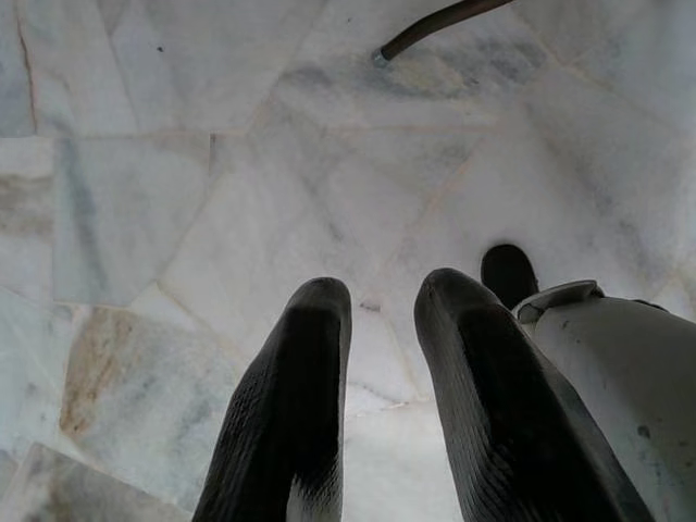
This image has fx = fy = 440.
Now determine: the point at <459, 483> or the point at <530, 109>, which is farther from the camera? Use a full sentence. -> Measured from the camera, the farther of the point at <459, 483> and the point at <530, 109> is the point at <530, 109>.
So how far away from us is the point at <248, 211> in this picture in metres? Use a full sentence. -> The z-distance from the camera to the point at <248, 211> is 0.767 m.
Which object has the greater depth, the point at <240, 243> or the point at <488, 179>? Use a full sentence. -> Between the point at <240, 243> and the point at <488, 179>, the one lying at greater depth is the point at <240, 243>.
